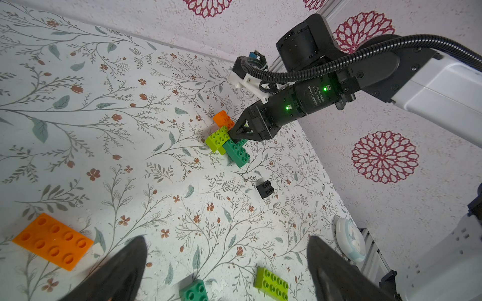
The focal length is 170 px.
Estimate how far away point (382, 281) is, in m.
0.410
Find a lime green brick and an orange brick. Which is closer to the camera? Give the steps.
Lime green brick: pixel (215, 141), depth: about 37.2 cm
Orange brick: pixel (47, 237), depth: about 19.1 cm
Compare the depths: 19.1 < 37.2
Closer to the camera: orange brick
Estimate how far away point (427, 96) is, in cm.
18.9
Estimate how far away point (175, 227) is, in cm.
28.0
